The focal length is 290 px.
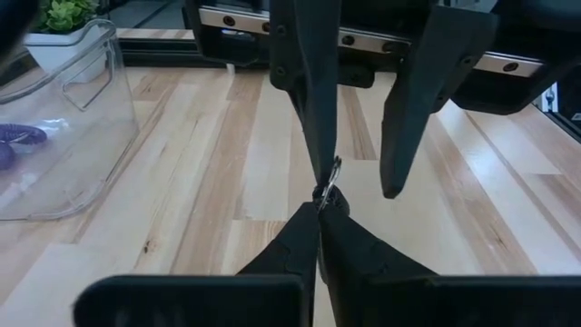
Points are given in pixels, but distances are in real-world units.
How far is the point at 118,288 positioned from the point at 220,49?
13.4cm

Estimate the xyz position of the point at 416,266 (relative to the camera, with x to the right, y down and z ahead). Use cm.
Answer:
(2.7, 2.1, 6.3)

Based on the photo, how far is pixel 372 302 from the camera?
0.057 meters

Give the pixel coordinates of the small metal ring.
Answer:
[333,175]

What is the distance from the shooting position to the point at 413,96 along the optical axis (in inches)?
4.55

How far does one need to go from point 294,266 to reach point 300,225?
0.023 meters

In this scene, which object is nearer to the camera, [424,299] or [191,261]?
[424,299]

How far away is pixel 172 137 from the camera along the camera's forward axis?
12.62 inches

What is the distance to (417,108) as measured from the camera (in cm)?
11.6

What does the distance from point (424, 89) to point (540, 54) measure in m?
0.069

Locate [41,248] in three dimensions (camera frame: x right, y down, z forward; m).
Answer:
(-0.185, 0.060, 0.214)

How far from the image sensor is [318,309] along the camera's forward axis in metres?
0.184

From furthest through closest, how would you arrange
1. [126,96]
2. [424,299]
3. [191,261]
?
[126,96] → [191,261] → [424,299]

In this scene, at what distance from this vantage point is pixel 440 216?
24.1cm

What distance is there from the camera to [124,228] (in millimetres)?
228

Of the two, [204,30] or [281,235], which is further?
[204,30]

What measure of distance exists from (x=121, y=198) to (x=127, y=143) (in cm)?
8.0

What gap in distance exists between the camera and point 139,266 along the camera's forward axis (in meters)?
0.204
